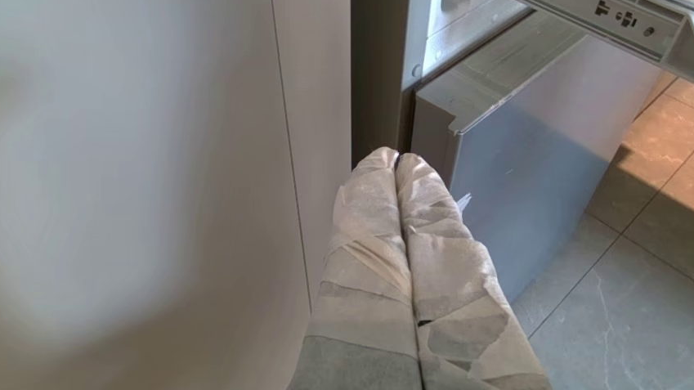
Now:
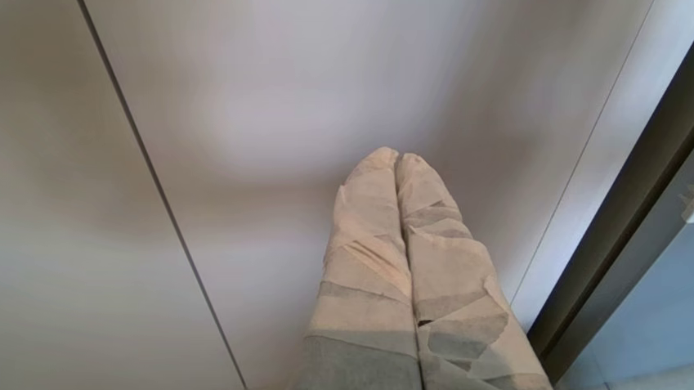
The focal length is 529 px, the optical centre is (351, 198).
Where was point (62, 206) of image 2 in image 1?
out of view
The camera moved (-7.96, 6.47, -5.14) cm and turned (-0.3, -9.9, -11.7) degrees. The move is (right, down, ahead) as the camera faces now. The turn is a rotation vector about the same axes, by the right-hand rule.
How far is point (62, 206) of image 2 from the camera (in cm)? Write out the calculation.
Same point in image 1: out of view, so can't triangulate
Depth ~ 45.9 cm
